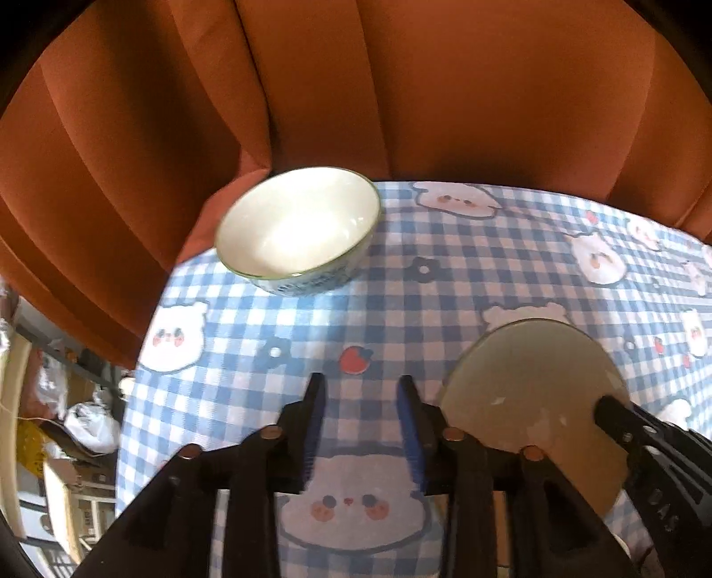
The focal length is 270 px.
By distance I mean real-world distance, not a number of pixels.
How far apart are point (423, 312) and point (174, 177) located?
35.0 centimetres

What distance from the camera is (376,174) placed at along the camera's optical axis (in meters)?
0.295

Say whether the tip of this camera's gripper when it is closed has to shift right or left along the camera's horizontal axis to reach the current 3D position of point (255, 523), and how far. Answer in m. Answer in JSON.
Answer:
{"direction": "left", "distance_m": 0.023}

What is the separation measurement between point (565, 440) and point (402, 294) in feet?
0.553

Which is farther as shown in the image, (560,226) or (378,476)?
(560,226)

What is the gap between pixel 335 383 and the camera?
0.627 feet

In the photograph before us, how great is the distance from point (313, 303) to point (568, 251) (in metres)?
0.274

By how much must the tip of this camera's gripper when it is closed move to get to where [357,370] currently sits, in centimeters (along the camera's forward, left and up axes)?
(6.4, 0.1, -0.8)

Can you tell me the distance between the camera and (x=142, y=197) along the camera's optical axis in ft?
0.797

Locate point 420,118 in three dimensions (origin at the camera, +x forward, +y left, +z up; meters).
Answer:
(0.226, -0.063, 0.197)

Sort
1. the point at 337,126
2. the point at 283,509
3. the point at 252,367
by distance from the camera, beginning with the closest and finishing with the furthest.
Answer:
the point at 283,509 → the point at 252,367 → the point at 337,126

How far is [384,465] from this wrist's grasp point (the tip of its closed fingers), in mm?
74

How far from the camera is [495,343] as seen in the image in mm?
124

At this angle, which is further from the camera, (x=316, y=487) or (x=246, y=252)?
(x=246, y=252)

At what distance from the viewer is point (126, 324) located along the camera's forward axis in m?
0.469

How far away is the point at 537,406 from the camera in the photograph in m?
0.137

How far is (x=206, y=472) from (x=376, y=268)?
0.676ft

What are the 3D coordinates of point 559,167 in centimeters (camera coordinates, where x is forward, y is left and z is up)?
(24.4, -25.6, 18.3)

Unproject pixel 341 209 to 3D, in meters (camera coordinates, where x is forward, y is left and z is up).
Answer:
(0.223, 0.014, 0.087)

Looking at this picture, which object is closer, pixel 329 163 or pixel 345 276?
pixel 345 276

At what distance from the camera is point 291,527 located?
139 mm

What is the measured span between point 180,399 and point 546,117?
0.462m

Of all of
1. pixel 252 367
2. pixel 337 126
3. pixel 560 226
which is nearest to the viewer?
pixel 252 367

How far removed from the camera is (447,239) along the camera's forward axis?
0.818ft

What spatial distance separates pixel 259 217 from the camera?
0.217 metres

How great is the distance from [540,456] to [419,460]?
3.9 centimetres

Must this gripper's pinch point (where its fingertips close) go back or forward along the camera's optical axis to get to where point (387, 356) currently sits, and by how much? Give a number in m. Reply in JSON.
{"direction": "forward", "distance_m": 0.067}
